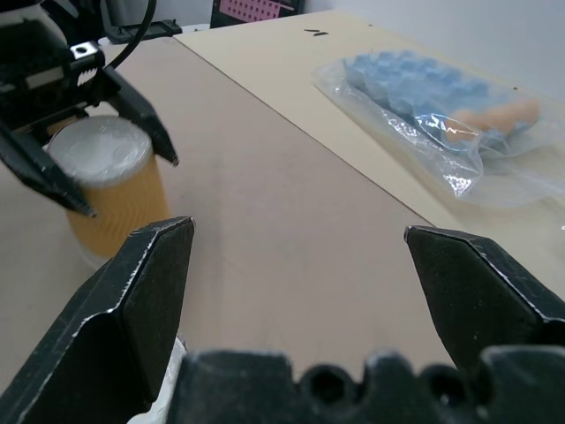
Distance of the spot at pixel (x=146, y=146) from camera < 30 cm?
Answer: yes
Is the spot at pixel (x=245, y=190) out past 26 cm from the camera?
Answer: yes
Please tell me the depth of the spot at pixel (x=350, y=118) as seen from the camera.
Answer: 44.4 cm
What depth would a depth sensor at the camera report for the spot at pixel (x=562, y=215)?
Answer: 33.2 cm
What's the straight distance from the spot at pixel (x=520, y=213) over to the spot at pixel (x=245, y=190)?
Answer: 26.6 cm
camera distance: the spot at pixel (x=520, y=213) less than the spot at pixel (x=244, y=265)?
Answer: no
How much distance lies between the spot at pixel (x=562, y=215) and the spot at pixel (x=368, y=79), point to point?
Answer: 27.1 cm
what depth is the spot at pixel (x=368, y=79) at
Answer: 46.4 cm
